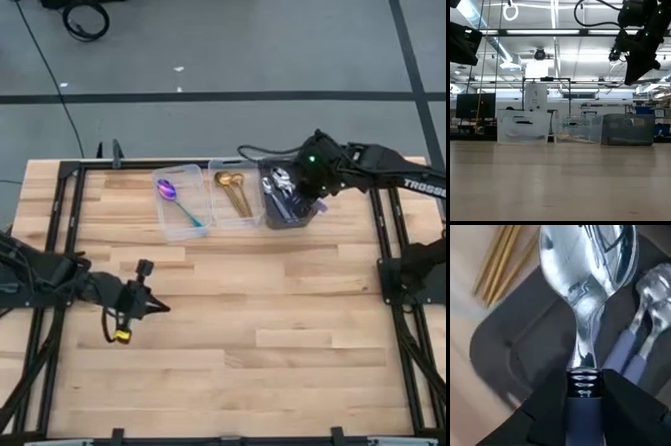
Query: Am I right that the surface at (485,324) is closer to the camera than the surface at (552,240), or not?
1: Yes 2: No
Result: 2
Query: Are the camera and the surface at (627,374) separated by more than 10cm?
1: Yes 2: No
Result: 1
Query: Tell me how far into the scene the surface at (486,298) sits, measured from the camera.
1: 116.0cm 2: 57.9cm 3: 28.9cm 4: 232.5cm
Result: 3
